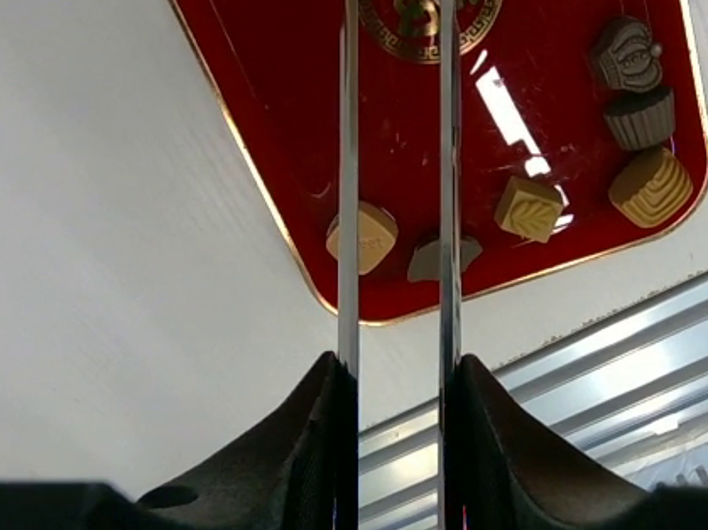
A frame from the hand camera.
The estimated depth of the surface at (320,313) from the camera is 306 mm.
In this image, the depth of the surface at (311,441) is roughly 94 mm.
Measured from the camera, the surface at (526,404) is 320 mm away.
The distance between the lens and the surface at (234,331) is 315 mm.
